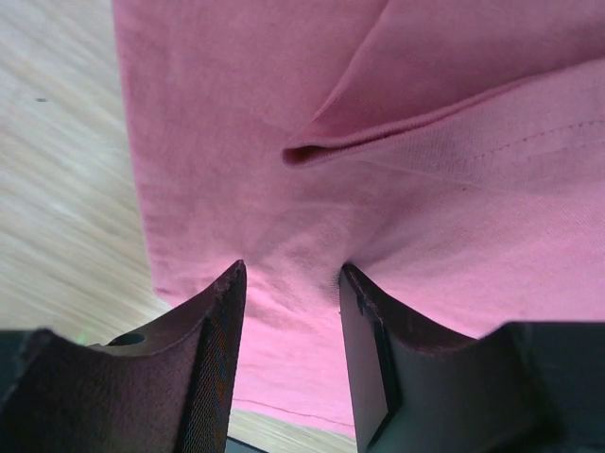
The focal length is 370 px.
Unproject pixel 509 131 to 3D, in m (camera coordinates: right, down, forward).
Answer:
(0.054, -0.025, 0.096)

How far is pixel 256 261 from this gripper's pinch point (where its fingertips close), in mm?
18

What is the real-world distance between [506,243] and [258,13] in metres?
0.10

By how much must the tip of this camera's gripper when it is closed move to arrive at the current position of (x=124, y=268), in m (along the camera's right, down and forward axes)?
(-0.084, 0.001, 0.031)

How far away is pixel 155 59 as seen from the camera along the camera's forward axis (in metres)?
0.10

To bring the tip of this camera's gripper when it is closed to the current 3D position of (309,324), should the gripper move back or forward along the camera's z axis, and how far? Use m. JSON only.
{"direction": "forward", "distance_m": 0.033}

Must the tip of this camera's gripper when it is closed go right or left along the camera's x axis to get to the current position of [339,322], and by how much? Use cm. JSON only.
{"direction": "right", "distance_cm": 2.1}

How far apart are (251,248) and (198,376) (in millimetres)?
79

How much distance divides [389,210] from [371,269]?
0.103 feet

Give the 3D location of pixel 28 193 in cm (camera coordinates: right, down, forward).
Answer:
(-11.5, -1.4, 15.3)

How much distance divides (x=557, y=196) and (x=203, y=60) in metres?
0.11

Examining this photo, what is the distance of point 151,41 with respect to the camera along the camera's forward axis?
0.10 metres

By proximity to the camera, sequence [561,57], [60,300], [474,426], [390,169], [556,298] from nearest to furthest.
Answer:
[474,426] → [561,57] → [390,169] → [556,298] → [60,300]

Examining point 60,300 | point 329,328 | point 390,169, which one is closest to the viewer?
point 390,169

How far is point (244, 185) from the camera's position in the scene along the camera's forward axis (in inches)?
5.05

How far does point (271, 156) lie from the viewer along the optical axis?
117 mm

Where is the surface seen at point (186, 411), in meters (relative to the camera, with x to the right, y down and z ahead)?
(-0.021, 0.033, 0.067)

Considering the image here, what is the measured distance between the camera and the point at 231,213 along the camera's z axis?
13.9 centimetres

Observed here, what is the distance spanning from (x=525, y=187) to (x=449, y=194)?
0.02m

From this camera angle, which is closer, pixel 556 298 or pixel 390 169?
pixel 390 169

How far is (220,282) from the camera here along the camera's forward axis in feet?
0.41

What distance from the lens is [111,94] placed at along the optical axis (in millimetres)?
112

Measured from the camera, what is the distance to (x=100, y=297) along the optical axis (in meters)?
0.21

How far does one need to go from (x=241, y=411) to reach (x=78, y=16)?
288 mm

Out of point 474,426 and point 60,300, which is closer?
point 474,426

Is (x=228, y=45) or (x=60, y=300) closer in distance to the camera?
(x=228, y=45)

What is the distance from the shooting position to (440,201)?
0.12 metres
